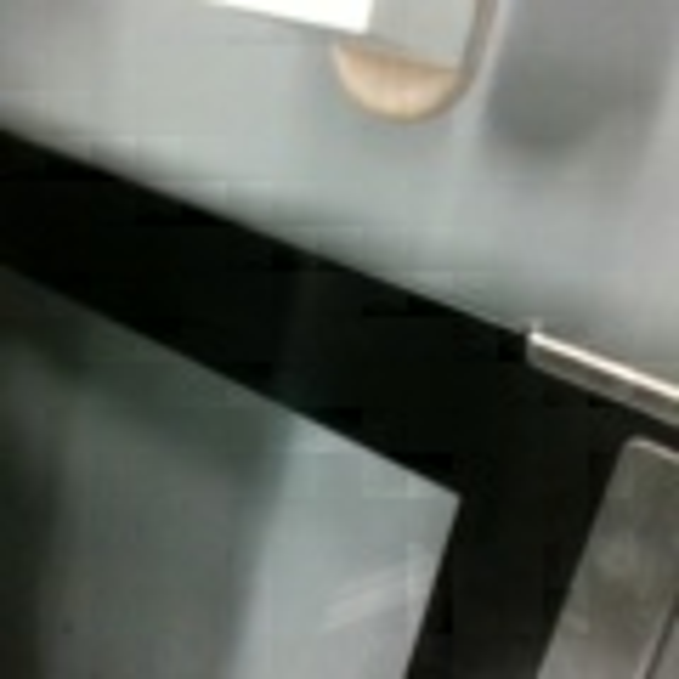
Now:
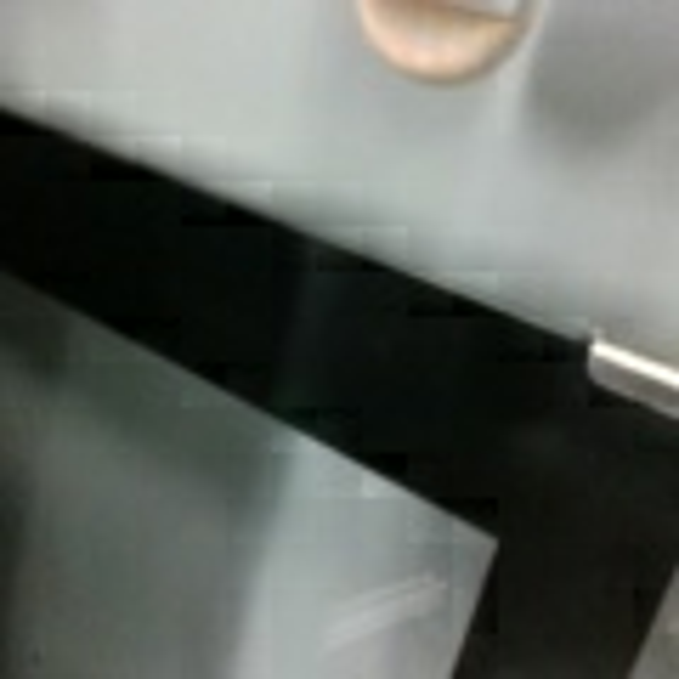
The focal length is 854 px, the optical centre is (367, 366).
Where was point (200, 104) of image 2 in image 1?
[204, 128]
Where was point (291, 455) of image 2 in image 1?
[292, 437]
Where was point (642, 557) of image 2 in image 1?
[573, 504]
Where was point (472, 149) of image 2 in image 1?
[443, 165]
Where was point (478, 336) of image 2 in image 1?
[440, 330]
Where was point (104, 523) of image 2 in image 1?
[128, 503]
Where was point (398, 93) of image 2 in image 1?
[378, 116]
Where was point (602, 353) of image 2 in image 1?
[538, 342]
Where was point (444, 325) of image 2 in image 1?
[413, 321]
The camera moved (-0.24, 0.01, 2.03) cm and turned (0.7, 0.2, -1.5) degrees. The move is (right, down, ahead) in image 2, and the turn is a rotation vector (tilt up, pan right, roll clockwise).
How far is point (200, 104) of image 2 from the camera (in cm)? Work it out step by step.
Match in image 1: (204, 128)
Lens distortion: small
With the camera's turn undone = (204, 128) rotated by (-0.7, -0.2, 1.5) degrees = (208, 135)
Disparity in y = 135 - 104 = 31 px
Pixels from centre = 135 - 366 = -231 px
Depth = (focal length * move down - pixels from centre * move ahead) / disparity = (854 * 0.01 - (-231) * 2.03) / 31 = (8.54 - (-468.93)) / 31 = 477.47 / 31 = 15.4 cm
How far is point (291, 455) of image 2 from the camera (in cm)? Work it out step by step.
Match in image 1: (292, 437)
Lens distortion: small
With the camera's turn undone = (292, 437) rotated by (-0.7, -0.2, 1.5) degrees = (287, 446)
Disparity in y = 446 - 455 = -9 px, too small to triangulate
Estimated depth ≈ 15.7 cm
